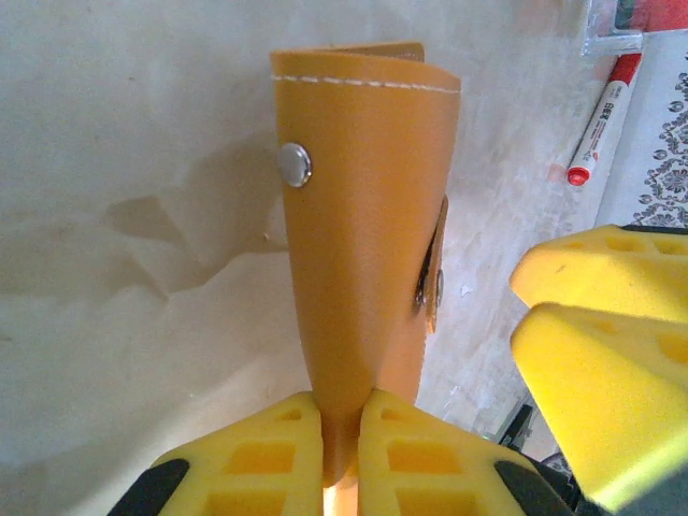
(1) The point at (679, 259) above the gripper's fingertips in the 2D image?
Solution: yes
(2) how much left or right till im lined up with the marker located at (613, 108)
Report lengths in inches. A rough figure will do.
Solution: right: 9 in
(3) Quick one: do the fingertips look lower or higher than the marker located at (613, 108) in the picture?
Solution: lower
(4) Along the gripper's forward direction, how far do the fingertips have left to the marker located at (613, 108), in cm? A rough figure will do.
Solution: 29 cm
